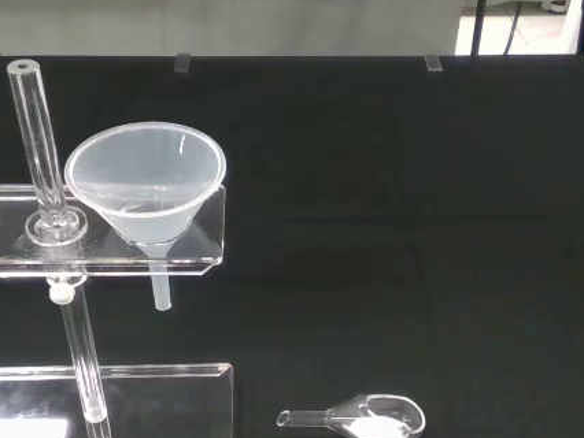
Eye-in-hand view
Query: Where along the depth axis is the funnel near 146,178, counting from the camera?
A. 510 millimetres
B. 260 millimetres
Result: A.
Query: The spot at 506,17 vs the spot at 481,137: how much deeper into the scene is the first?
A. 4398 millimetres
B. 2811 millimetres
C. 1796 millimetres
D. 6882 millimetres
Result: C.
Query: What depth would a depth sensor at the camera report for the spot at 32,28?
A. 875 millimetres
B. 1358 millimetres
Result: B.
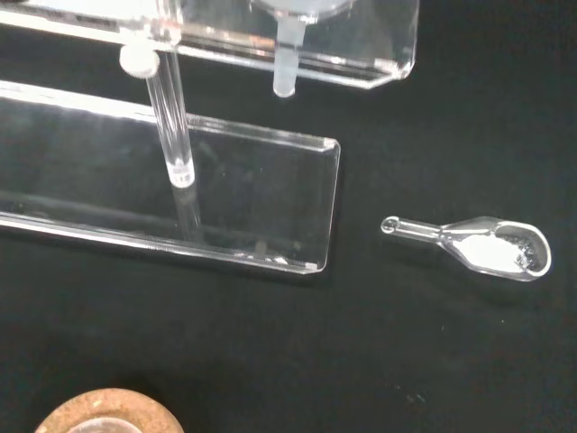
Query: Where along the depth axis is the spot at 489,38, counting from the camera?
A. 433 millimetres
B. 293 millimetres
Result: A.
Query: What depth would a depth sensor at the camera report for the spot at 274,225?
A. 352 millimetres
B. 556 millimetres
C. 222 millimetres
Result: A.
